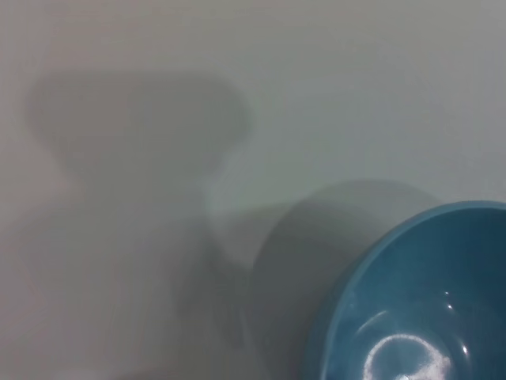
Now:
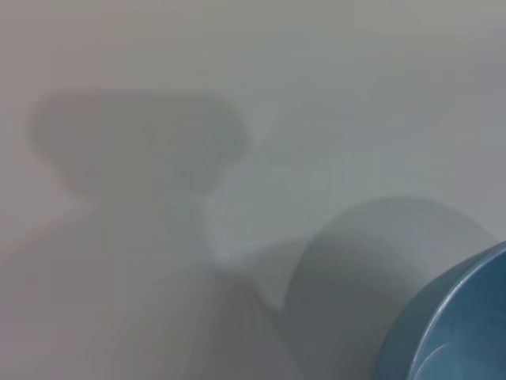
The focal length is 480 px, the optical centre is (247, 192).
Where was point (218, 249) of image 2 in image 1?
[268, 195]
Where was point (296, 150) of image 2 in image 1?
[351, 110]
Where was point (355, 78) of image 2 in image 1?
[413, 48]
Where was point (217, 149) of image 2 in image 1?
[274, 98]
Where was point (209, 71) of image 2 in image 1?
[273, 22]
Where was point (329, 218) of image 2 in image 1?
[376, 180]
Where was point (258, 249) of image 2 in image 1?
[306, 200]
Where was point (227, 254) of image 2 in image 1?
[276, 201]
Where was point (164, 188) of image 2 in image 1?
[220, 129]
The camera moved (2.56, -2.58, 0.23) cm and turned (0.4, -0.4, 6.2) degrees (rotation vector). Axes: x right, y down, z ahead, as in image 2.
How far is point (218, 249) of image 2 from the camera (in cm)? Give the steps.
Same point in image 1: (268, 195)
Lens distortion: small
Without the rotation = (268, 195) rotated by (-0.4, 0.4, -6.2) degrees = (272, 196)
Parallax in x = 272 - 218 = 54 px
Pixels from centre = 272 - 247 = 25 px
Depth = (focal length · move right - pixels from centre · move ahead) / parallax = (480 · 2.56 - 25 · 0.23) / 54 = (1228.8 - 5.75) / 54 = 1223.05 / 54 = 22.6 cm
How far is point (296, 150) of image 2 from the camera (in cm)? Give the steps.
Same point in image 1: (351, 110)
Lens distortion: small
Without the rotation = (351, 110) rotated by (-0.4, 0.4, -6.2) degrees = (345, 102)
Parallax in x = 345 - 296 = 49 px
Pixels from centre = 345 - 247 = 98 px
Depth = (focal length · move right - pixels from centre · move ahead) / parallax = (480 · 2.56 - 98 · 0.23) / 49 = (1228.8 - 22.54) / 49 = 1206.26 / 49 = 24.6 cm
